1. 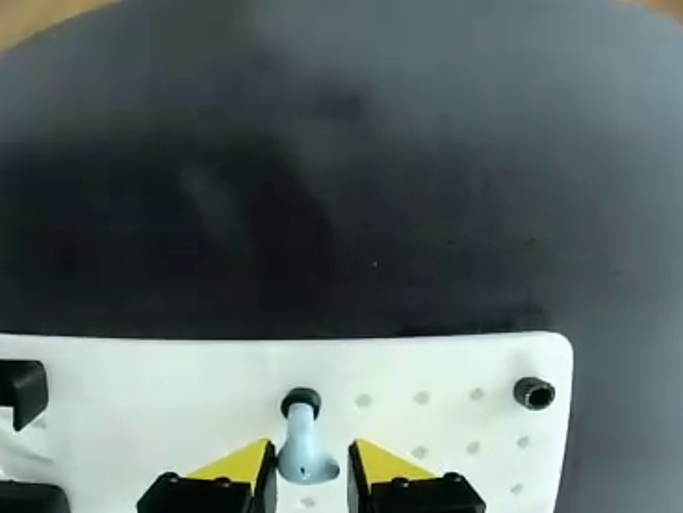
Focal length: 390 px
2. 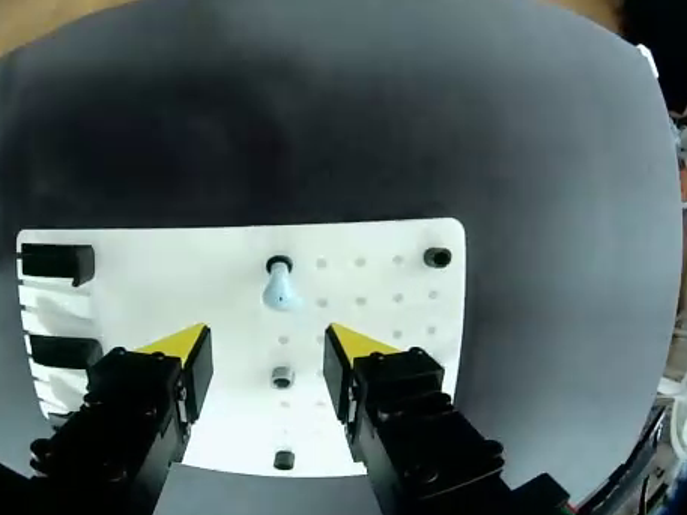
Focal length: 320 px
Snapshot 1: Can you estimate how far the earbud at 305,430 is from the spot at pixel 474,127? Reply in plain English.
About 4.9 inches, straight-line.
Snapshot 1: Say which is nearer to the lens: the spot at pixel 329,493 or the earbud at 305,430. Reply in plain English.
the earbud at 305,430
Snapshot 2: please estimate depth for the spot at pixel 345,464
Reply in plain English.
Estimated at 6.7 inches.
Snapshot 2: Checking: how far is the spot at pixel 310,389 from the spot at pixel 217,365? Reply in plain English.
2.1 inches
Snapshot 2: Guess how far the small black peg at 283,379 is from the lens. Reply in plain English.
Estimated at 6.1 inches.
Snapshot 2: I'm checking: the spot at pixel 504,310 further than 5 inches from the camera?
yes
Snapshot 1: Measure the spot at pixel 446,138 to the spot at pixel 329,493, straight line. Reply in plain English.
The distance is about 5.5 inches.
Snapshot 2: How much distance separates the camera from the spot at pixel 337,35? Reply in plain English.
6.3 inches from the camera.
